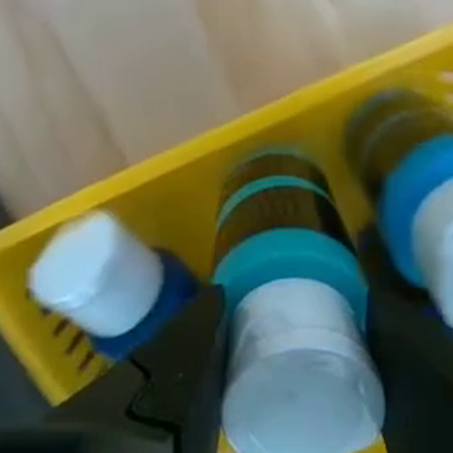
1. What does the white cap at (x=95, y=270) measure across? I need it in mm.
about 31mm
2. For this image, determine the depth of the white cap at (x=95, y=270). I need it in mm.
about 139mm
